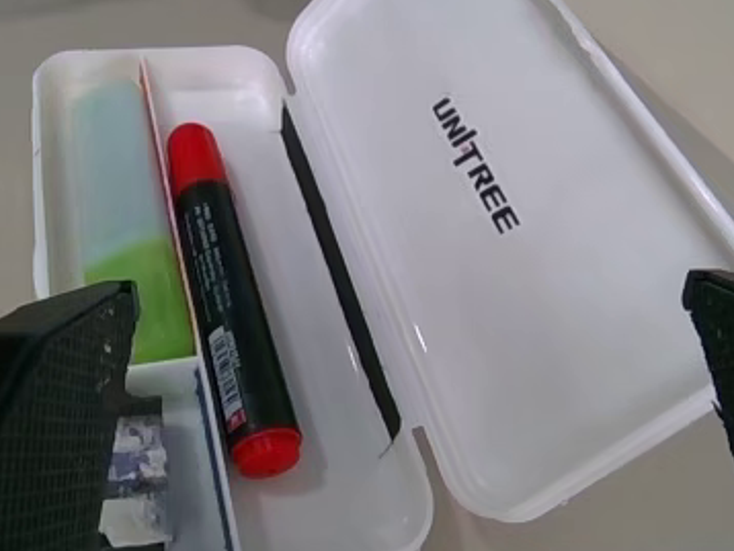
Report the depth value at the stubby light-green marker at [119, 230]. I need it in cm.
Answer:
approximately 24.5 centimeters
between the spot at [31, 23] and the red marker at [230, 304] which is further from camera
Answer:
the spot at [31, 23]
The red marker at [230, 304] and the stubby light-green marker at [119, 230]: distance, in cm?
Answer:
approximately 4.4 centimeters
